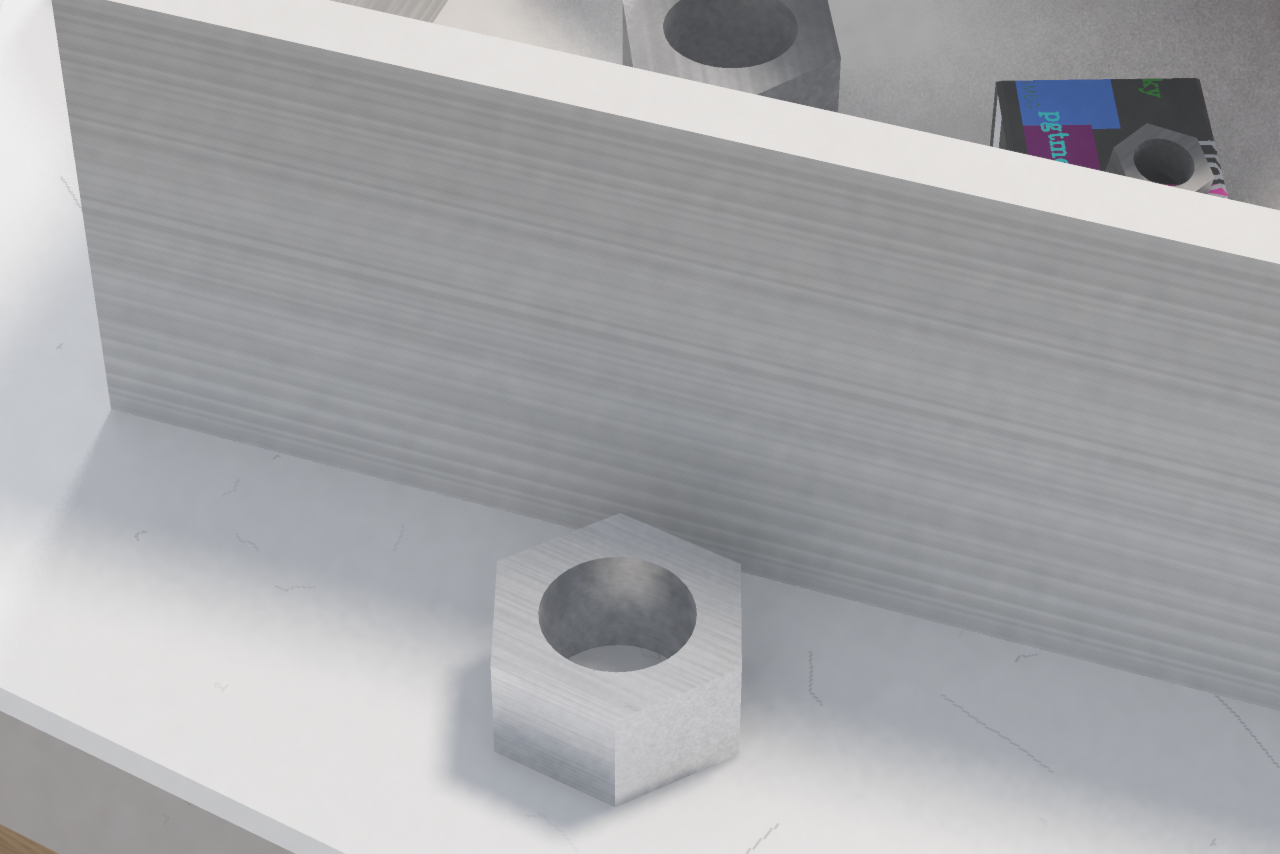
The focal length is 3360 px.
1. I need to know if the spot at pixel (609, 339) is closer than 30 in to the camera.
yes
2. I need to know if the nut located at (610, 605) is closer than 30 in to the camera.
yes
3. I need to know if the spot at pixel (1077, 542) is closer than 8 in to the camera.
no
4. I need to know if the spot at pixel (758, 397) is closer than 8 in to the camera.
no
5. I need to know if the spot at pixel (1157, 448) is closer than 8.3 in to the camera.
no
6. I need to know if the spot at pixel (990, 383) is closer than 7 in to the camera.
no
